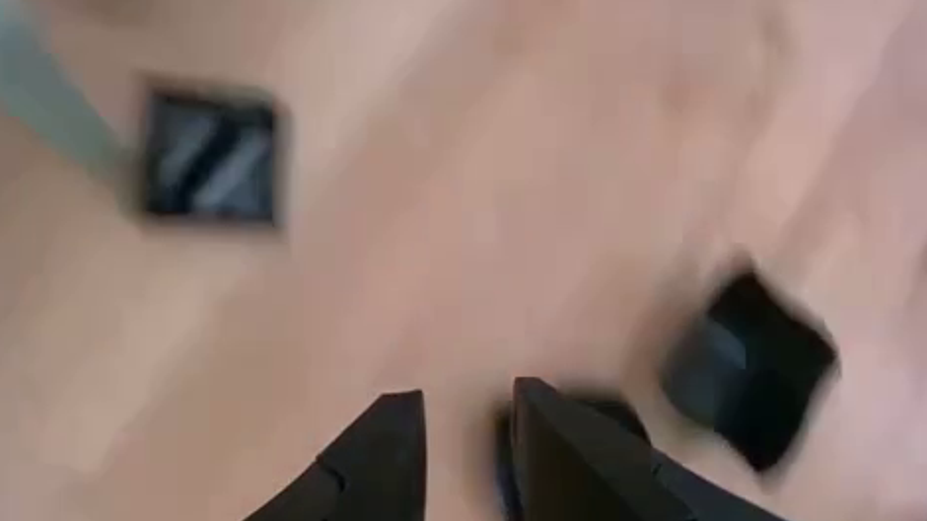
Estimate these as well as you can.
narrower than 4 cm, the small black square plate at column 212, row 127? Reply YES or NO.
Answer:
NO
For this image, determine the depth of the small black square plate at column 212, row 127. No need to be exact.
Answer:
About 29 cm
